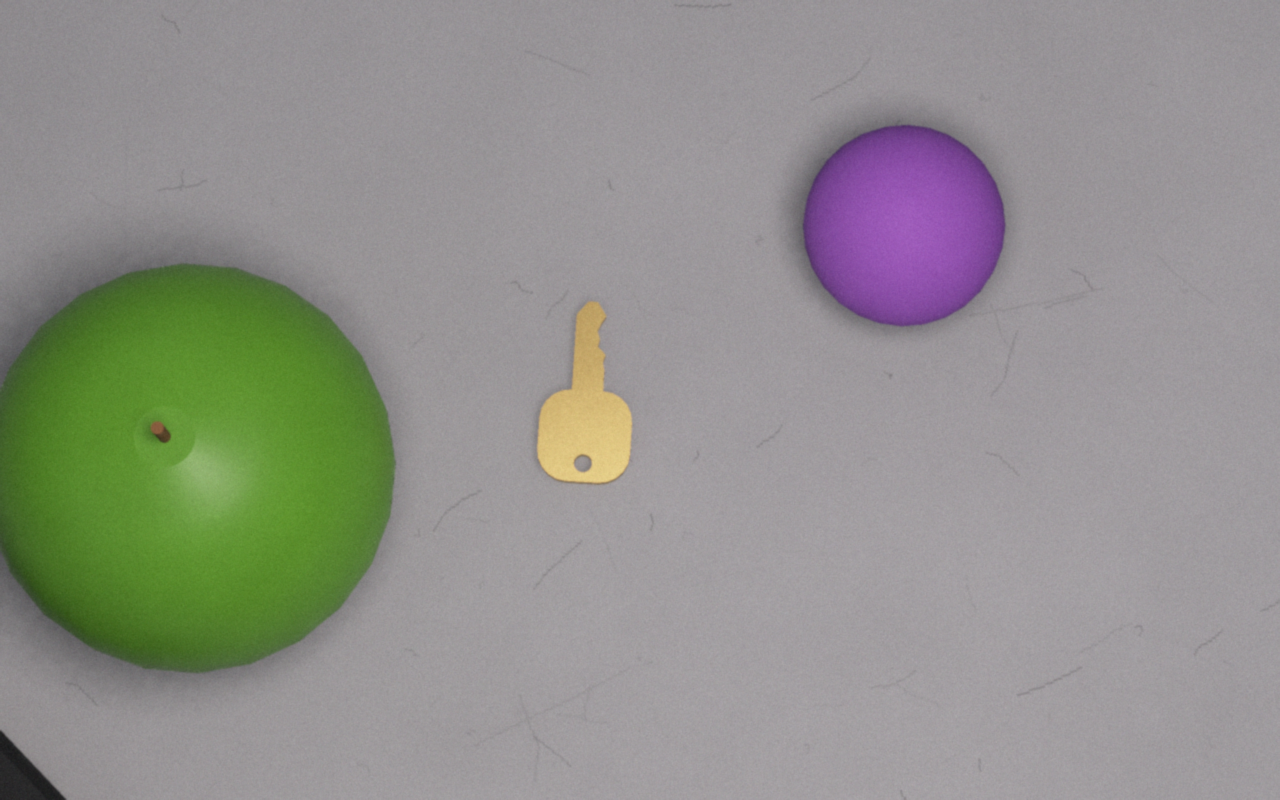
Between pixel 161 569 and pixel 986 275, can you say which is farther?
pixel 986 275

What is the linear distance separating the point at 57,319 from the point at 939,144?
0.186 metres

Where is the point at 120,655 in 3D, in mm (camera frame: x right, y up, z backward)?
(-104, -51, -684)

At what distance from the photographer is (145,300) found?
0.674 m

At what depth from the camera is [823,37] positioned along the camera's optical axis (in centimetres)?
75.3

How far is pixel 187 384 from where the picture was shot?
0.662 metres

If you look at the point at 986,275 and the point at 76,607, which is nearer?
the point at 76,607

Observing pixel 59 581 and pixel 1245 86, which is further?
pixel 1245 86

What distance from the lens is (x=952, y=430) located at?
29.04 inches

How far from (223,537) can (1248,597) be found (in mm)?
224

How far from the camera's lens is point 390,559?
28.85 inches

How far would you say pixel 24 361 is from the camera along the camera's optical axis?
68.0 centimetres

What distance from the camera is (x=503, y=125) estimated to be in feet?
2.459

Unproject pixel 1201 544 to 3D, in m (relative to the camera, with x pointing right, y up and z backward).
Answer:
(0.121, -0.031, -0.733)

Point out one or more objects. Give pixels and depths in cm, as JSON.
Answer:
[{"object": "ball", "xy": [904, 225], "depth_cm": 70.2}]

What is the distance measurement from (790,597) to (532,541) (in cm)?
5.7

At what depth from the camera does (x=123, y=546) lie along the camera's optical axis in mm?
660

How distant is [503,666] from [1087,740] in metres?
0.126
